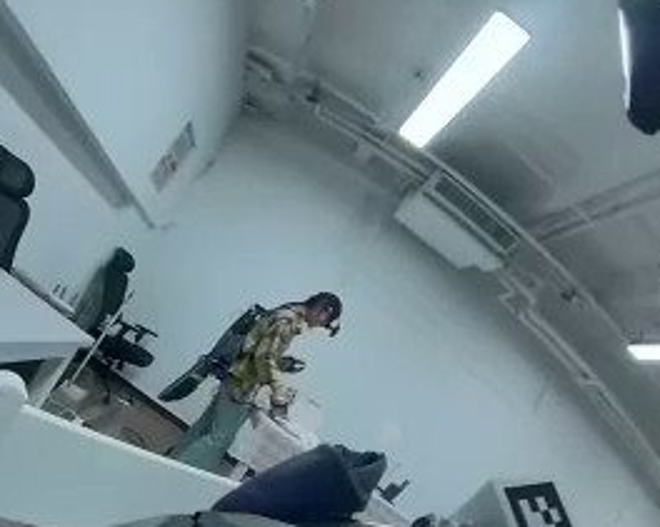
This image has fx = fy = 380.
Query: Seen from the camera, which is farther off, the spot at pixel x=408, y=96 or the spot at pixel x=83, y=310?
Result: spot at pixel x=408, y=96
Query: Seen from the camera, which is farther off, the spot at pixel x=508, y=128 or the spot at pixel x=181, y=218?
Result: spot at pixel x=181, y=218
Query: Seen from the camera, which is farther off, the spot at pixel x=166, y=168 or the spot at pixel x=403, y=221?
Result: spot at pixel x=403, y=221
Query: How far off is the spot at pixel x=1, y=78 from whoever took this picture, in metres?
Result: 1.05
Query: Checking: how far is the spot at pixel x=508, y=128 from the spot at pixel x=1, y=78, in metres?
Result: 3.09
